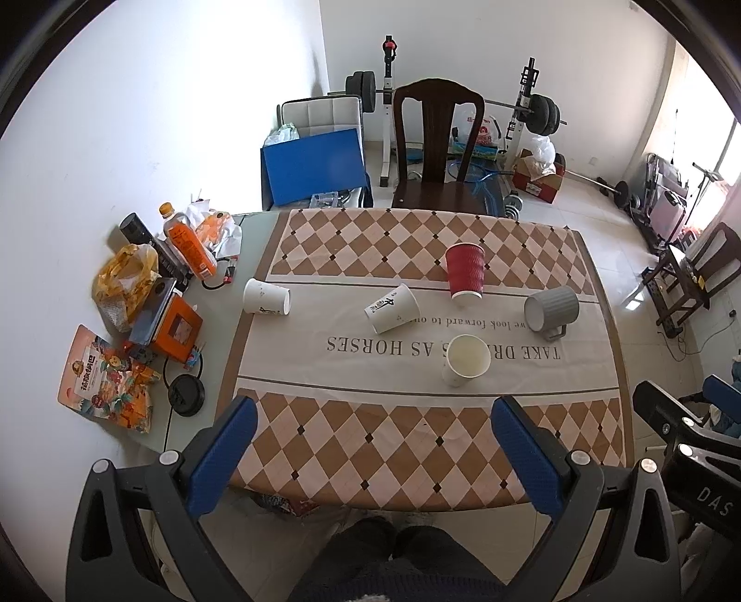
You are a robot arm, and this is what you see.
Query: To slide the grey mug toward the centre of the photo, which side of it should I push, left or right?
Result: right
Query: If the arm reached for the image centre instead of the grey mug, which way would it be off from the grey mug, right or left?
Result: left
Query: A gripper sweeps horizontally across the image from the left edge to the right edge. Which does it pass first, the white paper cup at pixel <464, 360> or the orange bottle at pixel <187, 243>?
Result: the orange bottle
Query: Suppose the red ribbed cup at pixel <465, 271> and the orange bottle at pixel <187, 243> switched positions. On which side of the orange bottle at pixel <187, 243> would the red ribbed cup at pixel <465, 271> then be, left or right?
Result: left
